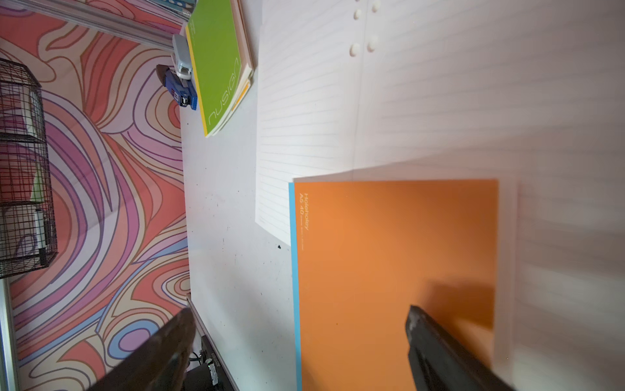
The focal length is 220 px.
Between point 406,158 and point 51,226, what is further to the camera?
point 51,226

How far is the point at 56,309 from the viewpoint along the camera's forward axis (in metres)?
0.53

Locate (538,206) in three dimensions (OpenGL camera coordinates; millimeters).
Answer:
(93, -4, -86)

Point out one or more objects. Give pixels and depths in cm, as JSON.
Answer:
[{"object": "table", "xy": [219, 203], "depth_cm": 39.9}]

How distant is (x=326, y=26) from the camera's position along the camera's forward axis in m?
0.17

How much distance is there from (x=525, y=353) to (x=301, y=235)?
0.13 m

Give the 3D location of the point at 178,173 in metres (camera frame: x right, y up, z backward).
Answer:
(-0.391, 0.063, -0.685)

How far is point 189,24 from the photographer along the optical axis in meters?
0.40

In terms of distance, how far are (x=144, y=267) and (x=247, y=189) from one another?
0.55 metres

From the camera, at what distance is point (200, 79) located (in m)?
0.37

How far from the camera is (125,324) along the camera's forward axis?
61.4 centimetres

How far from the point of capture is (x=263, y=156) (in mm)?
255

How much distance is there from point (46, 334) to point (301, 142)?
78.2 centimetres

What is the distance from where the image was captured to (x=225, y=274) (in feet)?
1.30

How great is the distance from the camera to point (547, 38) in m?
0.08

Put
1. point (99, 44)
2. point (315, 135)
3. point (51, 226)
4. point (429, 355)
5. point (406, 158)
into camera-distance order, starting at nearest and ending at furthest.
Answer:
1. point (429, 355)
2. point (406, 158)
3. point (315, 135)
4. point (51, 226)
5. point (99, 44)

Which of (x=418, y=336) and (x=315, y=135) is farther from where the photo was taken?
(x=315, y=135)

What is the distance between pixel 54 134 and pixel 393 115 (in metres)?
0.77
